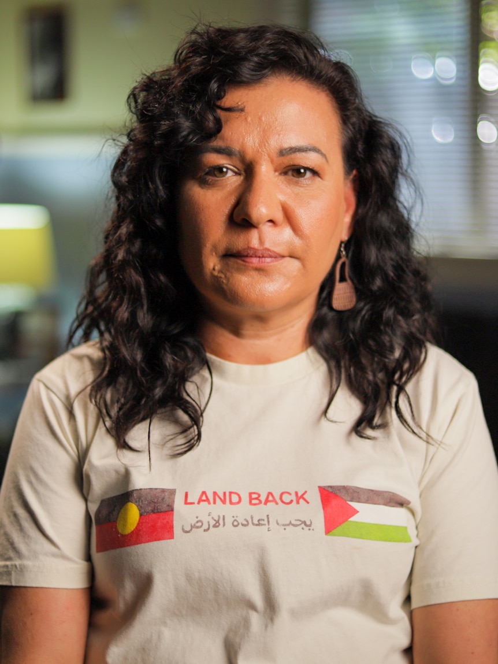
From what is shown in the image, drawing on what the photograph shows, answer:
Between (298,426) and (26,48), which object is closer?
(298,426)

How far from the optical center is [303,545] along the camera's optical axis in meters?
1.01

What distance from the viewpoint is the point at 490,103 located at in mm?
2818

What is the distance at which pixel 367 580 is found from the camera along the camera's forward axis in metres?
1.02

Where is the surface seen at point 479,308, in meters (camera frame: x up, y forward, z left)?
(0.06, 1.62, -0.56)

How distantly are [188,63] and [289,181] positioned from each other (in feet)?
0.88

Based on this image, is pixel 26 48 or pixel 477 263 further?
pixel 26 48

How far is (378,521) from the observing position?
1050 millimetres

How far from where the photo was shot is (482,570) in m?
1.05

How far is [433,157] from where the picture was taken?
2.88 m

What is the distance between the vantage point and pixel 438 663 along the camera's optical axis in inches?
41.1

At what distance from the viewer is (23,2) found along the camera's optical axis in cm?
345

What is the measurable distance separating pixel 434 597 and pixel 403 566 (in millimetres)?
67

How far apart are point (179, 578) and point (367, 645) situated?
31 cm

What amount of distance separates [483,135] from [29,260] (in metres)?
2.19

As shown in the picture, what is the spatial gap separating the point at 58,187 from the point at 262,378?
106 inches

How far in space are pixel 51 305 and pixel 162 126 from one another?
2.50 m

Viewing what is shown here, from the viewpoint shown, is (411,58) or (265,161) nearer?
(265,161)

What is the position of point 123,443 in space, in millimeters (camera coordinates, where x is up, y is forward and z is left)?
(-180, 1075, 201)

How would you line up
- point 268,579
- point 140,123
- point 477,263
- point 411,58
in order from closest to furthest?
1. point 268,579
2. point 140,123
3. point 477,263
4. point 411,58

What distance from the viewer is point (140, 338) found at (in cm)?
118

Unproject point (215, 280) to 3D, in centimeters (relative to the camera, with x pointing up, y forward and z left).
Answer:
(8, 105, 5)

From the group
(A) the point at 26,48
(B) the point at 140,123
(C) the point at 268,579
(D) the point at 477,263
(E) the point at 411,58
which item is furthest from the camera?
(A) the point at 26,48
